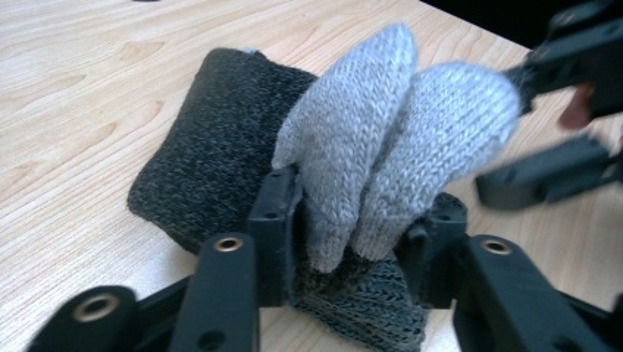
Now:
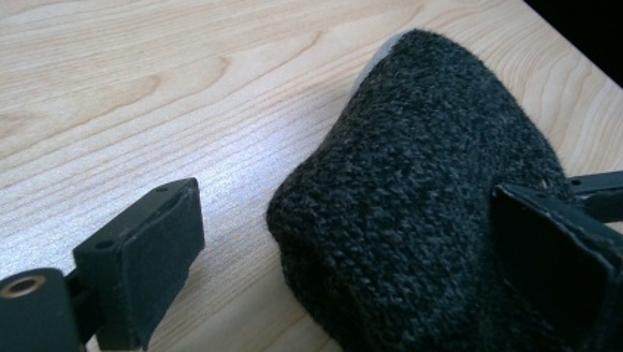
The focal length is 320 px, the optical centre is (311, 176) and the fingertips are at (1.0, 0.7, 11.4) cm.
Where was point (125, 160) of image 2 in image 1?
[98, 175]
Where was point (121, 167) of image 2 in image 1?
[95, 180]
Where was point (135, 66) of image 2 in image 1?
[99, 120]
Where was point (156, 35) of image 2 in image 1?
[110, 99]
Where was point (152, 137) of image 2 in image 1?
[114, 159]
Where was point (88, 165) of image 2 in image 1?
[74, 182]
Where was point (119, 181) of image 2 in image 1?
[95, 187]
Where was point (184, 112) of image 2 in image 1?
[134, 140]
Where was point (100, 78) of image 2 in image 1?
[77, 132]
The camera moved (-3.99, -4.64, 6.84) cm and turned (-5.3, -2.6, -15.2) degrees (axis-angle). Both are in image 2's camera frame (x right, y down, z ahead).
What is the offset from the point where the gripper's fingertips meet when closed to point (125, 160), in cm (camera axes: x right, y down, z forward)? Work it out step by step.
Match in image 1: (98, 175)
Lens distortion: small
With the camera's turn undone = (98, 175) rotated by (5.3, 2.6, 15.2) degrees = (127, 93)
Parallax in y = 93 − 160 = -67 px
Pixels from centre = 93 − 176 = -83 px
Depth = (focal length × move down − pixels from centre × move ahead) / parallax = (320 × (-4.64) − (-83) × 6.84) / (-67) = (-1484.8 − (-567.72)) / (-67) = -917.08 / (-67) = 13.7 cm
Right of the camera = (x − centre x) × depth / focal length = (125 − 311) × 13.7 / 320 = -8.0 cm
Down from the camera = (y − centre y) × depth / focal length = (160 − 176) × 13.7 / 320 = -0.7 cm
From the fingertips = (right, down, depth) − fingertips = (-8.0, -0.7, 13.7) − (1.0, 0.7, 11.4) = (-9.0, -1.4, 2.3) cm
Between the fingers? no
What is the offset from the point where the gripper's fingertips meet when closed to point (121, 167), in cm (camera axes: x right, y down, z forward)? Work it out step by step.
Match in image 1: (95, 180)
Lens distortion: small
With the camera's turn undone = (95, 180) rotated by (5.3, 2.6, 15.2) degrees = (123, 97)
Parallax in y = 97 − 167 = -70 px
Pixels from centre = 97 − 176 = -79 px
Depth = (focal length × move down − pixels from centre × move ahead) / parallax = (320 × (-4.64) − (-79) × 6.84) / (-70) = (-1484.8 − (-540.36)) / (-70) = -944.44 / (-70) = 13.5 cm
Right of the camera = (x − centre x) × depth / focal length = (121 − 311) × 13.5 / 320 = -8.0 cm
Down from the camera = (y − centre y) × depth / focal length = (167 − 176) × 13.5 / 320 = -0.4 cm
From the fingertips = (right, down, depth) − fingertips = (-8.0, -0.4, 13.5) − (1.0, 0.7, 11.4) = (-9.0, -1.1, 2.1) cm
Between the fingers? no
